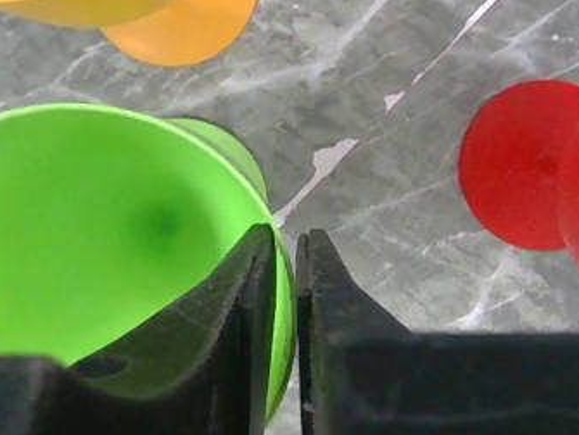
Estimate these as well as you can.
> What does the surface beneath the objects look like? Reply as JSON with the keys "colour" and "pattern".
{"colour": "grey", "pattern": "marbled with pale veins"}
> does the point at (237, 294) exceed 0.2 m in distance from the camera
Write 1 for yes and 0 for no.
0
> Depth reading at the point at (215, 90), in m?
Approx. 0.290 m
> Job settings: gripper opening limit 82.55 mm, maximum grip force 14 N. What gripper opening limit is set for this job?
82.55 mm
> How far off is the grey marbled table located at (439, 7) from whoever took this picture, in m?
Approx. 0.284 m
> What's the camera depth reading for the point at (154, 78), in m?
Approx. 0.290 m
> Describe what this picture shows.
A dark gripper has its fingers at the rim of a bright green plastic cup, with an orange item and a red item nearby on a grey marble-patterned surface.
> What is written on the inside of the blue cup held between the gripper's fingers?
The cup at the gripper is green, not blue, and no writing is visible inside it.
